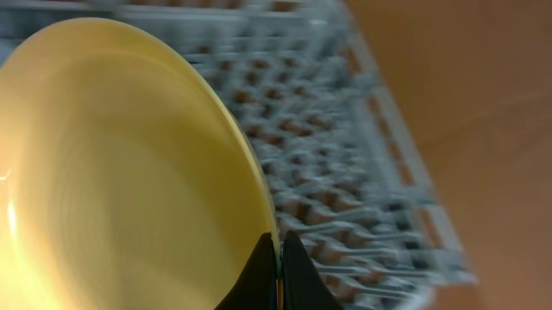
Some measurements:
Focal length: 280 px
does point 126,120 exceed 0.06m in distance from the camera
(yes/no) yes
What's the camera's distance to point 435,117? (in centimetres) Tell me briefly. From the viewpoint of this photo, point 435,117 is 50.4cm away.
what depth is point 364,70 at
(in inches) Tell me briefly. The z-distance from the camera to point 364,70 is 16.8in.
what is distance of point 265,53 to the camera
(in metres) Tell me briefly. The z-distance from the camera to point 265,53 is 0.448m.
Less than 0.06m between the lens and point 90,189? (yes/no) no
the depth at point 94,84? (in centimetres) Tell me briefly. The depth of point 94,84 is 12.3cm.
